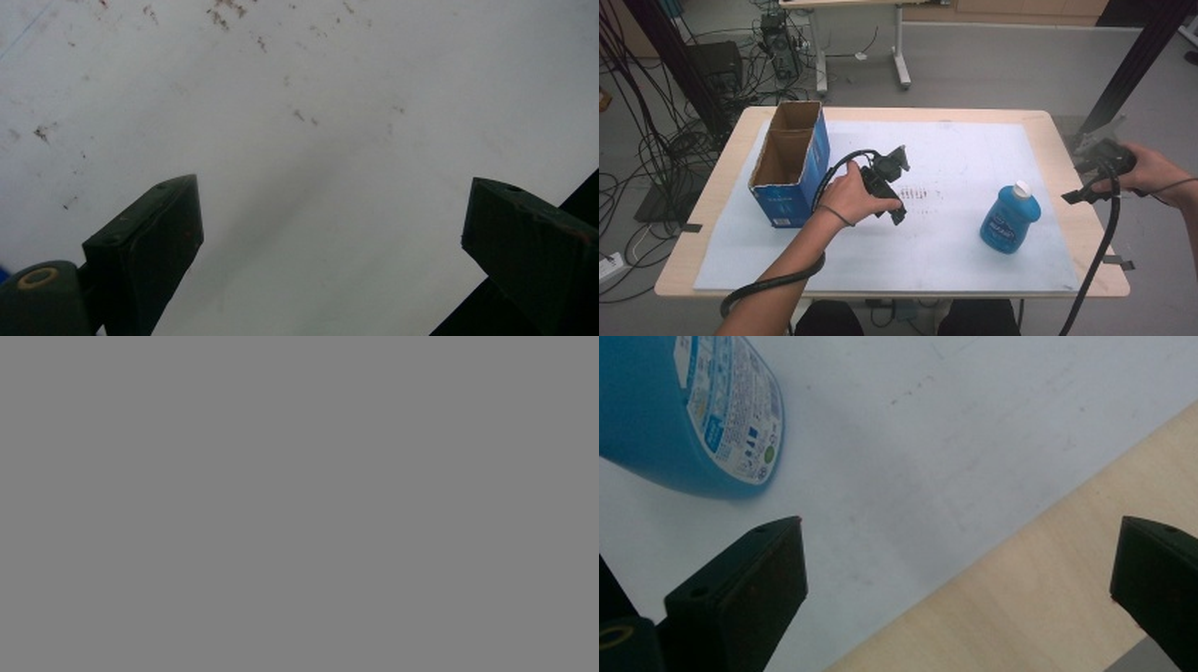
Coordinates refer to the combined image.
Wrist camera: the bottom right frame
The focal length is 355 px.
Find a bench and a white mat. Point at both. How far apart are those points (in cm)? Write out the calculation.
Bench: pixel (1038, 585), depth ≈ 24.5 cm
White mat: pixel (924, 439), depth ≈ 25.3 cm
Offset in the image plane ≈ 13.0 cm
Depth offset = 25.3 - 24.5 = 0.8 cm
Straight-line distance = sqrt(offset in the image plane^2 + depth offset^2) = sqrt(13.0^2 + 0.8^2) = 13.0 cm
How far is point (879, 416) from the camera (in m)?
0.25
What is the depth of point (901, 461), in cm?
25.3
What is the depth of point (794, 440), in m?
0.25
